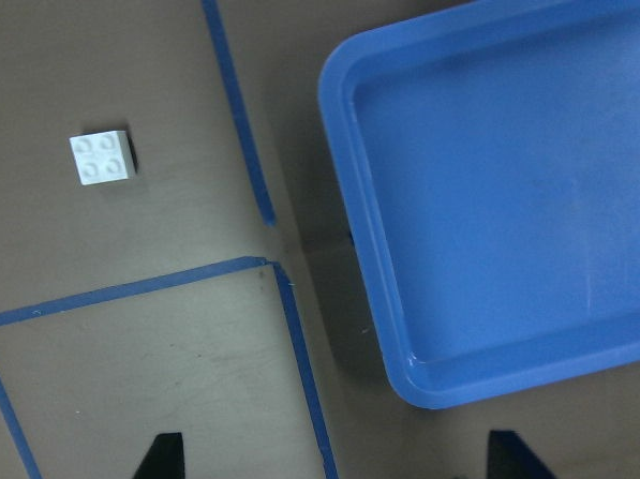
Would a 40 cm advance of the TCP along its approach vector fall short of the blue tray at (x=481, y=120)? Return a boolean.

false

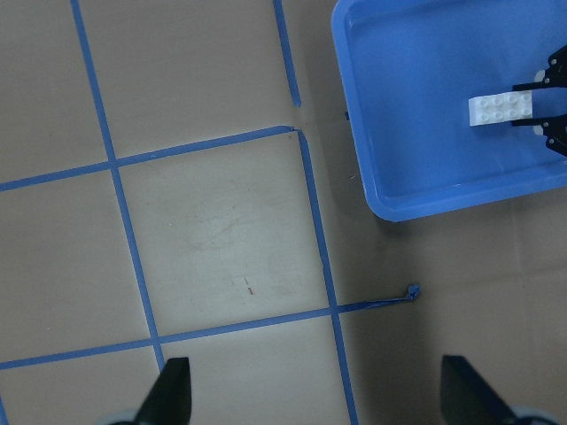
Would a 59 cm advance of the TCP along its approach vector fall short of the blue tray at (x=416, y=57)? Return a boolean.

false

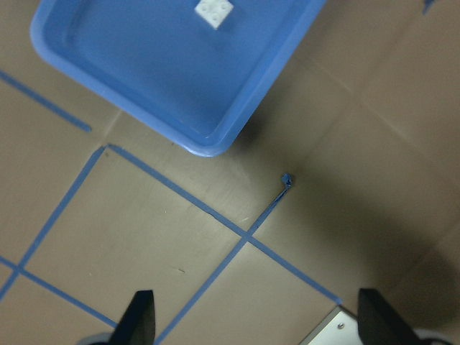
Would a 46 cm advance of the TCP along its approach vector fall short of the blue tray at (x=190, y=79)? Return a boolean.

false

